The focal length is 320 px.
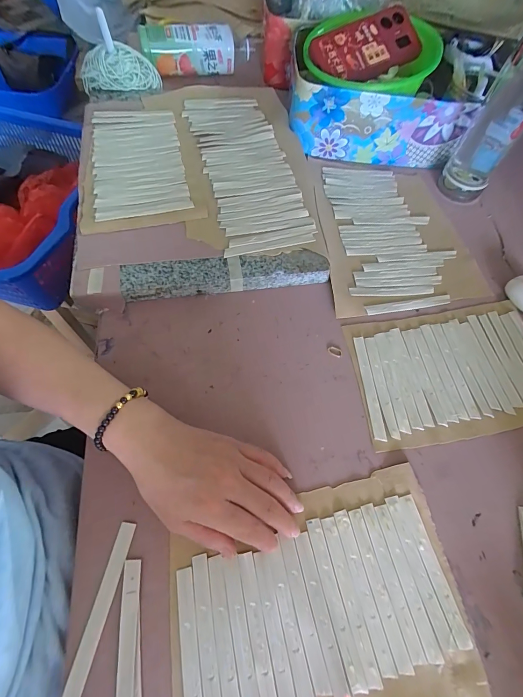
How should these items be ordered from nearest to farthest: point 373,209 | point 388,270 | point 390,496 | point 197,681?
1. point 197,681
2. point 390,496
3. point 388,270
4. point 373,209

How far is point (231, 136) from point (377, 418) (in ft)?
1.487

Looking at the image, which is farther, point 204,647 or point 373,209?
point 373,209

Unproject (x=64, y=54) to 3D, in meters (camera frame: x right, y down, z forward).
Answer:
(-0.989, -1.482, 1.621)

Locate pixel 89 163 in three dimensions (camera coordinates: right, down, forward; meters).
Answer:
(-0.233, -0.252, 0.438)

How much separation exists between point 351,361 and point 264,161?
31.6cm

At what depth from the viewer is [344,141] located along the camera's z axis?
0.489 m

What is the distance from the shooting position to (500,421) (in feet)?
1.115

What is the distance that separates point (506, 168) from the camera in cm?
44.4

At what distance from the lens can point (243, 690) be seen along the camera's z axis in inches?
9.52

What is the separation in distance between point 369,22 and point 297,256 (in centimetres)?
37.7

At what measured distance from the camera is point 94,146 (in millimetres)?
455

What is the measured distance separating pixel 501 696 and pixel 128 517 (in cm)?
33.3

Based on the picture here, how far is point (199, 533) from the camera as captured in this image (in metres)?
0.260

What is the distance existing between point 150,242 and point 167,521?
0.319 m

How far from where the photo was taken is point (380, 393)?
0.346 metres

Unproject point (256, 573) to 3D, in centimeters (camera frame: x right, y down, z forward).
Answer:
(-0.4, 19.1, 27.3)

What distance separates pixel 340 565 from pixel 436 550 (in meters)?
0.089

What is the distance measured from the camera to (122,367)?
0.354m

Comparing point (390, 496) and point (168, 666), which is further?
point (390, 496)

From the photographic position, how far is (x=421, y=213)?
47.0 cm

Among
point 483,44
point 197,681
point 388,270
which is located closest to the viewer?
point 197,681
